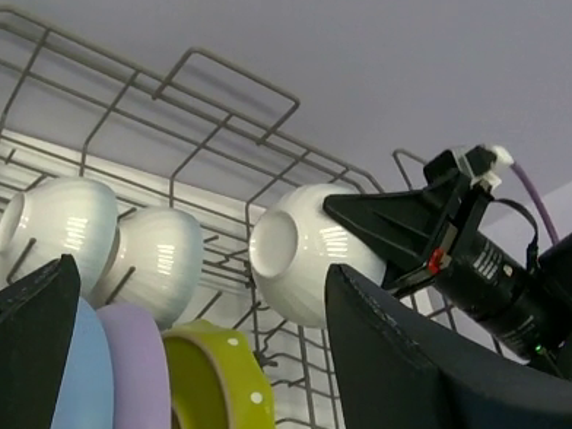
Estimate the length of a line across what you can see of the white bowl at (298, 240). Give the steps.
Actual span ≈ 8.4 cm
Edge pixels: (256, 281), (357, 238)
Span in the image = sqrt((357 - 256)^2 + (281 - 238)^2) = 110 px
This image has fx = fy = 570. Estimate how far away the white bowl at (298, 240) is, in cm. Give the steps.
Distance from the camera = focal length * actual span / span in the image = 570 * 8.4 / 110 = 43.5 cm
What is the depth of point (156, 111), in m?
0.59
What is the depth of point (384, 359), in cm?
9.7
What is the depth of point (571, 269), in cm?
41.2
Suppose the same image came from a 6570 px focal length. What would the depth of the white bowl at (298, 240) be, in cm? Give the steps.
Distance from the camera = focal length * actual span / span in the image = 6570 * 8.4 / 110 = 501.7 cm
